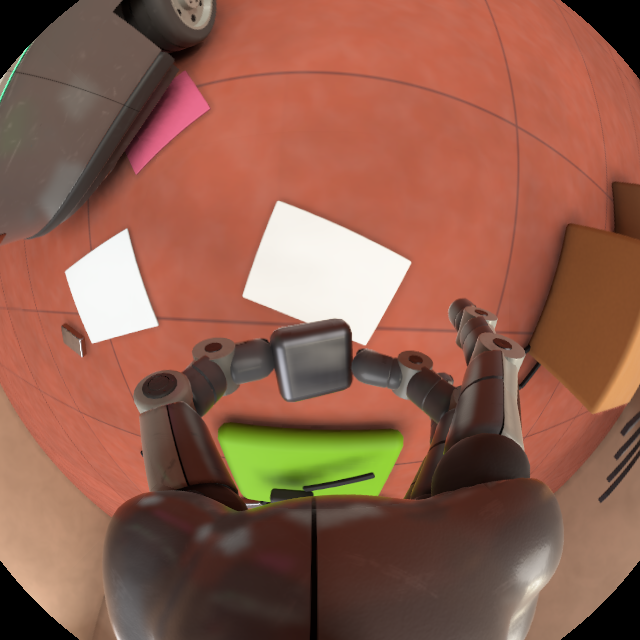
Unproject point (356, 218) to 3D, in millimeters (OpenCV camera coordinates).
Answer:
(43, -120, 265)

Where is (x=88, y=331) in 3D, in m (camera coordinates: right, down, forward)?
(-0.463, 0.023, 0.324)

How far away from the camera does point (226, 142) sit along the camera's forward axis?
22.3cm

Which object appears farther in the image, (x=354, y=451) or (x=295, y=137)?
(x=354, y=451)

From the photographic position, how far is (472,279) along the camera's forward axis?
11.50 inches

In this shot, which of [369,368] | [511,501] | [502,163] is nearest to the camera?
[511,501]

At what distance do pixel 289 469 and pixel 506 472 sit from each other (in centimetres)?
44.1

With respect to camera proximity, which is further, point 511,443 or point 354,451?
point 354,451

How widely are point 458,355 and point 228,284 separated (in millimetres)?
361

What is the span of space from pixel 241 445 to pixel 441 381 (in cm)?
36.7

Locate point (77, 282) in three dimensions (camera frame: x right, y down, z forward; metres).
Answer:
(-0.453, -0.070, 0.283)

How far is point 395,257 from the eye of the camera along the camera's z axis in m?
0.279

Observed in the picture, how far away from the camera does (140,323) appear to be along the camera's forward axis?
0.316 meters

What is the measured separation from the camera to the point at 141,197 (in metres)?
0.243

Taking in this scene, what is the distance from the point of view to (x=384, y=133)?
0.220 metres

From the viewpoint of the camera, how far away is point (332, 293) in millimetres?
298

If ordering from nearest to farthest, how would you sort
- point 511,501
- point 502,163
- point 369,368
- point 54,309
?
point 511,501, point 369,368, point 502,163, point 54,309

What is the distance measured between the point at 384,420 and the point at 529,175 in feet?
1.585

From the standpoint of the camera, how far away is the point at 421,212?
26.0cm

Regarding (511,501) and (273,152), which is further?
(273,152)

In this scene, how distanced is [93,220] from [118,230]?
72 millimetres

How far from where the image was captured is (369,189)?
0.251 metres

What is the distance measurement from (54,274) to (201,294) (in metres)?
0.403
